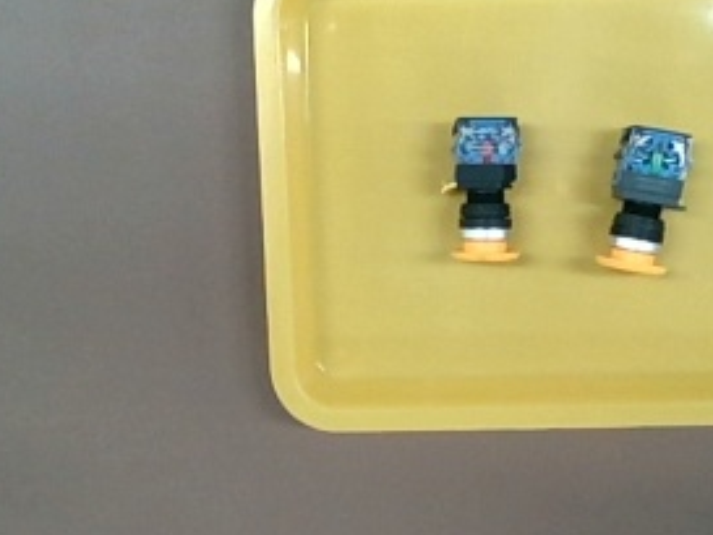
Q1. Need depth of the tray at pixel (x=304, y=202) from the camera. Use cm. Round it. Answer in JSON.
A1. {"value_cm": 57}

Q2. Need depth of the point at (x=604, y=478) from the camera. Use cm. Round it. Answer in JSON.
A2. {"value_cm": 58}

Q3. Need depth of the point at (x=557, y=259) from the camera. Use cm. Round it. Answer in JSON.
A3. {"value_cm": 57}

